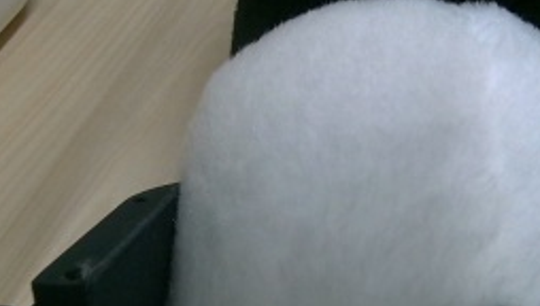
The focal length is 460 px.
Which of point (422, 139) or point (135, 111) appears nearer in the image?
point (422, 139)

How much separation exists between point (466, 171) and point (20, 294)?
0.18m

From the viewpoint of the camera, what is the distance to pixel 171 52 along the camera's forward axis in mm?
273

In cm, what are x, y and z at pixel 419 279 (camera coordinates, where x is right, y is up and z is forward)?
(2.0, -1.7, 5.8)

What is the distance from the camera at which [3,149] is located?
233 mm

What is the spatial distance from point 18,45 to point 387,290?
10.84 inches

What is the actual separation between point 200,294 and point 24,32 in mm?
256

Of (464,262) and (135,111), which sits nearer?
(464,262)

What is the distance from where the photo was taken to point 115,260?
0.07 metres

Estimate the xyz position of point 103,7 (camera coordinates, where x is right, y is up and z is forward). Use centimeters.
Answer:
(-9.8, 8.7, 29.8)

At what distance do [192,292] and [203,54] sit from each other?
209 millimetres

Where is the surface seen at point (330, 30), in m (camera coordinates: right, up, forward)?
(0.010, 0.021, 0.079)

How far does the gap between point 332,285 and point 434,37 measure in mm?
41

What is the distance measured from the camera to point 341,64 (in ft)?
0.23

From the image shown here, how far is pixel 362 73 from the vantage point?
69 millimetres

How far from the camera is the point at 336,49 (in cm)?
7.3

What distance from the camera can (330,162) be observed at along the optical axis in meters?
0.07

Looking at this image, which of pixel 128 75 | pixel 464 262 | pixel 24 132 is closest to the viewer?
pixel 464 262

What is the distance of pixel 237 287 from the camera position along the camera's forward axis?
0.07m

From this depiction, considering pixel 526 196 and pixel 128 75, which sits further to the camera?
pixel 128 75

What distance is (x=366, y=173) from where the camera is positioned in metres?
0.06

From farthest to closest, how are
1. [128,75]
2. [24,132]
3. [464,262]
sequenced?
[128,75] > [24,132] > [464,262]

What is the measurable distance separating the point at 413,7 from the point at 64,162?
0.19 m
